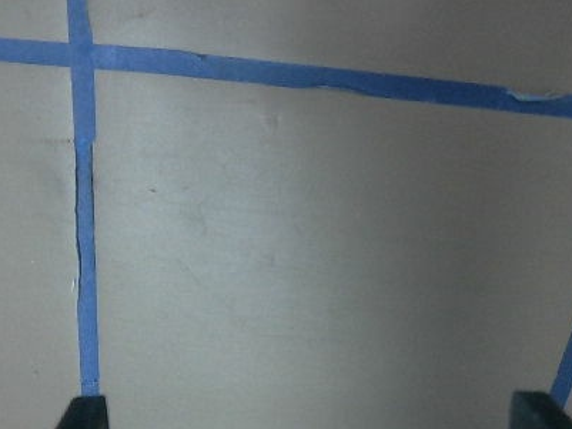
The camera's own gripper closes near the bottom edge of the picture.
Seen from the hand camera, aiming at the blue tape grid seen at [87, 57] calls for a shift up.
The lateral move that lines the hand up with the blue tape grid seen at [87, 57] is three inches left.
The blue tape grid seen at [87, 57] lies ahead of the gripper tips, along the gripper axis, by five inches.
